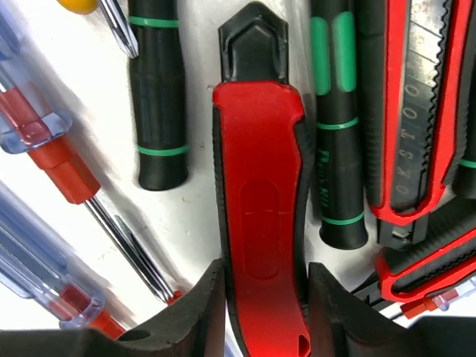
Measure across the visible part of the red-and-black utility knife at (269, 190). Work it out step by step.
Actual span ~ 3.0 cm
Endpoints: (217, 193), (307, 188)
Apparent span = sqrt((307 - 217)**2 + (193 - 188)**2) = 90 px
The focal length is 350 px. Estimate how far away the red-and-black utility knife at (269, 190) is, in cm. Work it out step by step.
Depth = focal length * actual span / apparent span = 350 * 3.0 / 90 = 11.7 cm
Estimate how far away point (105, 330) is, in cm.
15.3
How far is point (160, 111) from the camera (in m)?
0.100
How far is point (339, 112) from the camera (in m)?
0.101
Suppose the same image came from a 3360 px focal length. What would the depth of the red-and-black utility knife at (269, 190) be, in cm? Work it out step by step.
Depth = focal length * actual span / apparent span = 3360 * 3.0 / 90 = 112.0 cm
